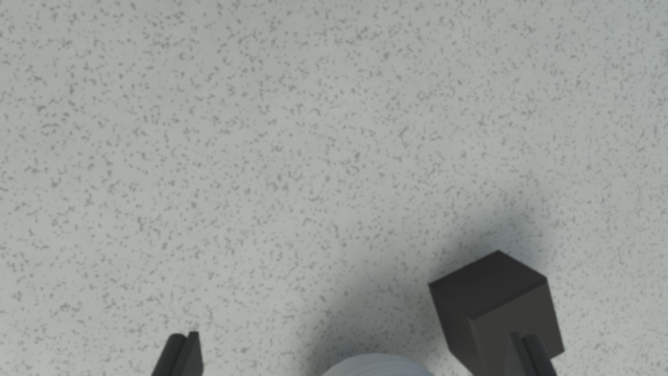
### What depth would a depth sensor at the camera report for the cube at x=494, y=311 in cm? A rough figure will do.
22 cm

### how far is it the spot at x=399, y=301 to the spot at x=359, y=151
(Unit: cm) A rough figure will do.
7 cm

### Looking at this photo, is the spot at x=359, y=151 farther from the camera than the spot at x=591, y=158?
No

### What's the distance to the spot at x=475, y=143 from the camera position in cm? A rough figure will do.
24 cm

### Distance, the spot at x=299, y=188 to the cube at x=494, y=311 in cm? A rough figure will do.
9 cm

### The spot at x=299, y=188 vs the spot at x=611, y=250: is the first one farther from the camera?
No

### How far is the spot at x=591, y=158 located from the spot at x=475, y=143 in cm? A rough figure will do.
6 cm

